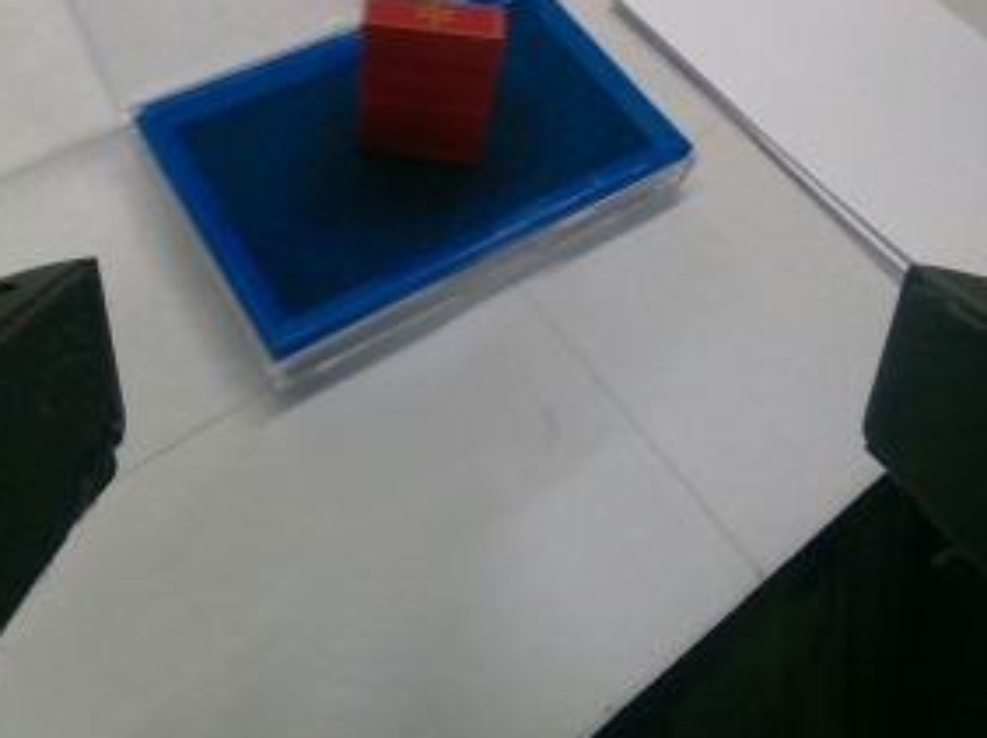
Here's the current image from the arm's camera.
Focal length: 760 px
Prompt: where is the red block near (432,40) relative to the blue tray near (341,225) in camera left/right, up/down, forward/back terms? I need it in cm. Use signs: + is right and down and forward.
Response: (+2.3, -4.2, -1.3)

Prompt: Is the red block near (432,40) skinnier than 1.9 centimeters?
Response: no

